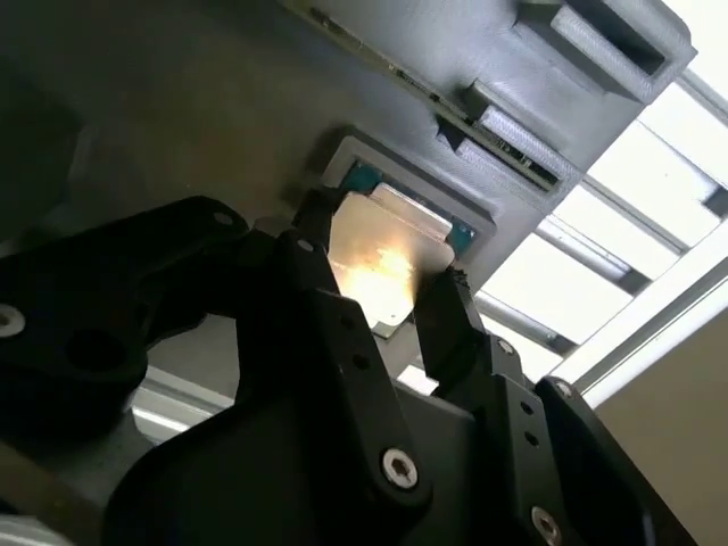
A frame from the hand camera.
The spot at (222, 226) or the spot at (411, 372), farther from camera? Reply in plain English.
It would be the spot at (411, 372).
The spot at (631, 496) is how far from the camera? Reply in plain English.
I'd say 8.4 centimetres.
How far does the spot at (444, 514) lie from the point of view of this shot? Reply in plain English.
6.7 centimetres from the camera.
Find the distance between the spot at (146, 488) and the camera. Reply in plain English.
5.4 centimetres from the camera.
What's the z-distance of the spot at (299, 125) from the camera? Reply in plain English.
14.0 centimetres.
What's the z-distance of the spot at (97, 162) from the camera? Reply in plain English.
It's about 14.6 centimetres away.
